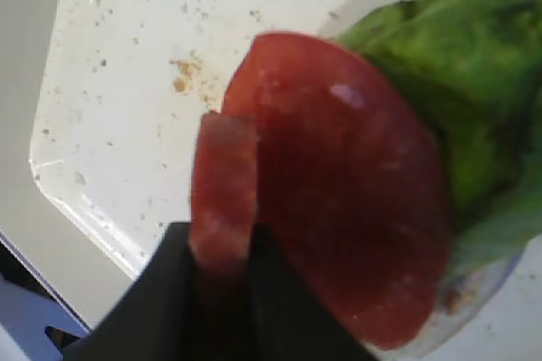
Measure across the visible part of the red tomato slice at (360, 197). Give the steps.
Real size ≈ 7.0 cm
Edges: (248, 55), (434, 290)
Apparent size = √((434 - 248)² + (290 - 55)²) = 300 px
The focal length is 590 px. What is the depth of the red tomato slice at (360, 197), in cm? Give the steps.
Distance = focal length × real size / apparent size = 590 × 7.0 / 300 = 13.8 cm
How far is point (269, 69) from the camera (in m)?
0.144
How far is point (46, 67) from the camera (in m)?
0.257
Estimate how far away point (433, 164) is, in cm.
12.7
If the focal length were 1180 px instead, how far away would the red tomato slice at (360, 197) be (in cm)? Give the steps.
Distance = focal length × real size / apparent size = 1180 × 7.0 / 300 = 27.5 cm
